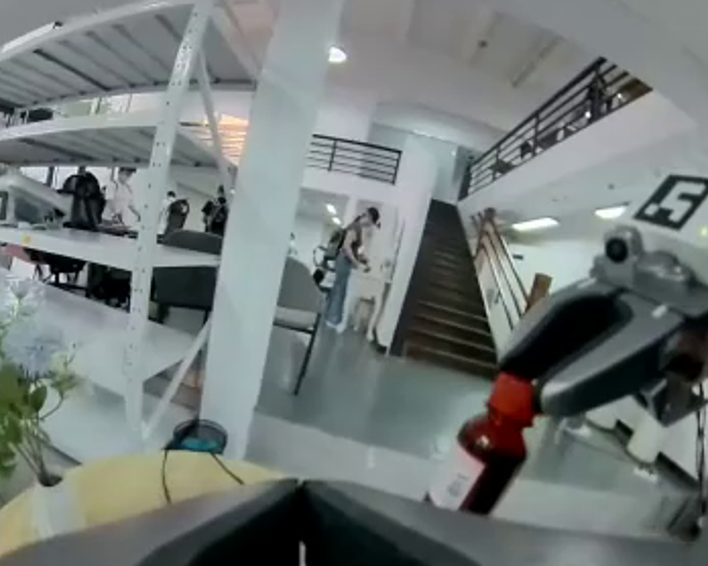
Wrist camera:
From the lens, point (418, 257) is about three hundred fourteen centimetres away.
The range from the camera to point (137, 308) is seventy-five centimetres.
The camera depth at point (552, 131) is three hundred eighty-seven centimetres.
In the real scene, point (418, 257) and point (157, 349) are separated by two hundred fifty-six centimetres, point to point.
Point (291, 66) sits one hundred sixteen centimetres from the camera.
Point (137, 308) lies at a distance from point (291, 66) of about one hundred fourteen centimetres.
Seen from the camera, point (157, 349) lies at a depth of one hundred eleven centimetres.
